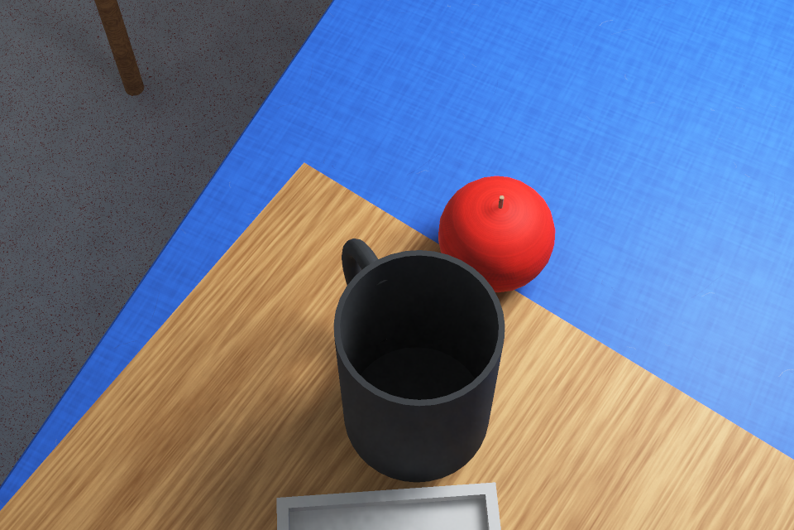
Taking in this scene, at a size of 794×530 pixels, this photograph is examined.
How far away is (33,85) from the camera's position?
1.75m

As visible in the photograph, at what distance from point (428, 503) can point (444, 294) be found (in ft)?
0.38

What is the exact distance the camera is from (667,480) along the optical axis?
2.133 ft

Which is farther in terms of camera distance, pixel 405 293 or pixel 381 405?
pixel 405 293

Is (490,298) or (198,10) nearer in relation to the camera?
(490,298)

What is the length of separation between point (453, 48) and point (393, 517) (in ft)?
1.05

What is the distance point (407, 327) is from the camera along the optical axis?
0.66m

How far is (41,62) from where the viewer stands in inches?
69.66

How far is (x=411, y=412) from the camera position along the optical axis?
557mm

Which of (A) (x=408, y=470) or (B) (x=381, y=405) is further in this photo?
(A) (x=408, y=470)

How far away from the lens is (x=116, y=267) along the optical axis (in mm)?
1608

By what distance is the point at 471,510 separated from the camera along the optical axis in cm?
64.0

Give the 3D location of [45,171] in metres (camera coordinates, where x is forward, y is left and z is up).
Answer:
(1.680, 0.495, 0.131)

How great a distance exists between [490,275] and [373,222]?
97 millimetres

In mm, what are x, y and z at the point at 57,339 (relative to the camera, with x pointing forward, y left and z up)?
(1559, 444, -97)

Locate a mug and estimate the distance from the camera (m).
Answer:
(416, 354), 0.681 m

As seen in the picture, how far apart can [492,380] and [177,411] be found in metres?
0.20

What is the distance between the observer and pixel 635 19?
2.624 feet
